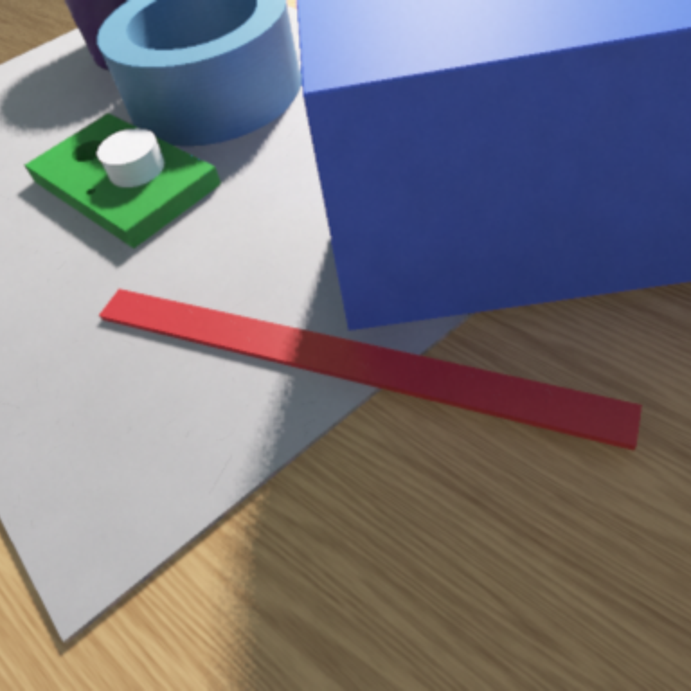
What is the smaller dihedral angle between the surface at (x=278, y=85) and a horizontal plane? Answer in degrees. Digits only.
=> 90
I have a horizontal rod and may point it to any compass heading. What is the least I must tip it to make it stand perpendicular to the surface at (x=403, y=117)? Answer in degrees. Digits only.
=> 0
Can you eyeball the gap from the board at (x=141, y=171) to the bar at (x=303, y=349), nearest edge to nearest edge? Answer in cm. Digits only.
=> 3.0
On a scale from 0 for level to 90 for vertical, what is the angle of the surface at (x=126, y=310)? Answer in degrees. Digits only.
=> 1
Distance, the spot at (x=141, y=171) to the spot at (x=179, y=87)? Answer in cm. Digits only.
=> 5.2
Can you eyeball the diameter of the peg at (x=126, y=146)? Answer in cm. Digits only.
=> 3.0
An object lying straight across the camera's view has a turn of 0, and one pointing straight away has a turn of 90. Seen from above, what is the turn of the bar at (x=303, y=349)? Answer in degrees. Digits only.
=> 21
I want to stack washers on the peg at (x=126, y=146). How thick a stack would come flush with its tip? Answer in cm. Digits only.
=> 1.4
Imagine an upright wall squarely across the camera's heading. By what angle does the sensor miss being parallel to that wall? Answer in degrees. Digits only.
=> 51
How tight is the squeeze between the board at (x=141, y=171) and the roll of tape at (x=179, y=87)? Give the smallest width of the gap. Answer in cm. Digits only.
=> 0.4
